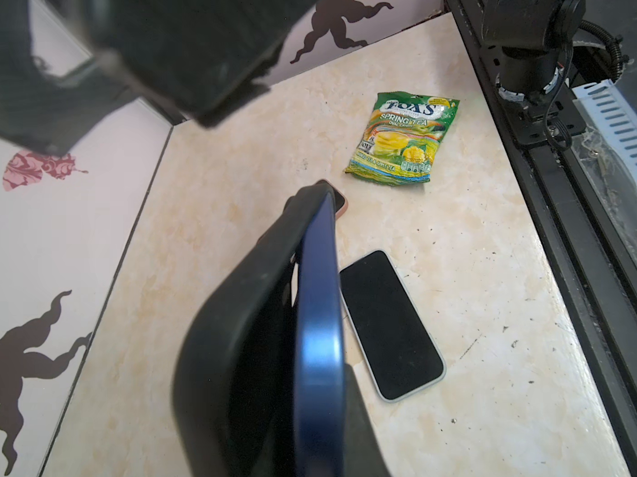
Fingers open to 5 cm. Is the phone at <406, 365> narrow enough for them?
(A) Yes
(B) No
Answer: B
Along the camera's axes, how far is it from the yellow-green snack packet at <409, 123> to the phone at <406, 365> in each of left/right, up/down and forward/back?
(A) right: 4 cm, down: 27 cm and back: 14 cm
(B) left: 4 cm, up: 27 cm and back: 14 cm
(C) right: 4 cm, up: 27 cm and back: 14 cm
(D) left: 4 cm, down: 27 cm and back: 14 cm
Answer: D
